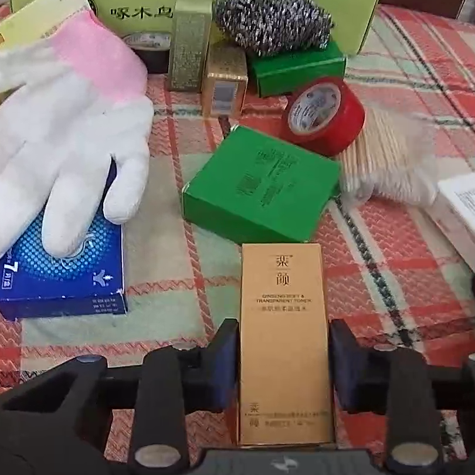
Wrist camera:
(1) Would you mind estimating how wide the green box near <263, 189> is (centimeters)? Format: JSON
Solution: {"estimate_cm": 5.9}
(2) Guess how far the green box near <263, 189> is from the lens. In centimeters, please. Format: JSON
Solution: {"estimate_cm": 19.8}
